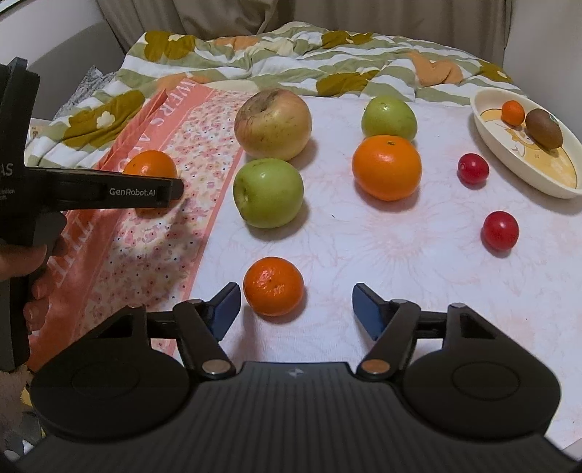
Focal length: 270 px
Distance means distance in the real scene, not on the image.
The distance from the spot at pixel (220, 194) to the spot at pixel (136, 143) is 180 mm.
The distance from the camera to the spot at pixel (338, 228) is 207 mm.
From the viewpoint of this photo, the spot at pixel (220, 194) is 242 mm away.
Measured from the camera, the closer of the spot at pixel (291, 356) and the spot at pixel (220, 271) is the spot at pixel (291, 356).
